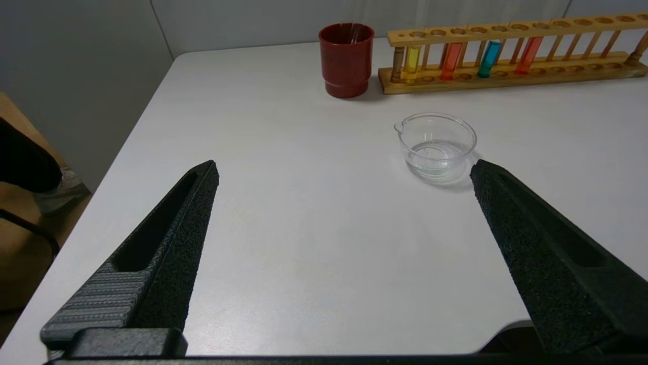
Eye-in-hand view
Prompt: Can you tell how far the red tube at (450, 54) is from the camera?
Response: 19.4 inches

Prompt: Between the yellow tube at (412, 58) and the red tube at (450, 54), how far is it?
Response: 2.2 inches

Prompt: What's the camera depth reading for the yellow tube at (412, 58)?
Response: 20.0 inches

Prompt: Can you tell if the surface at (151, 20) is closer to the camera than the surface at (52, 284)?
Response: No

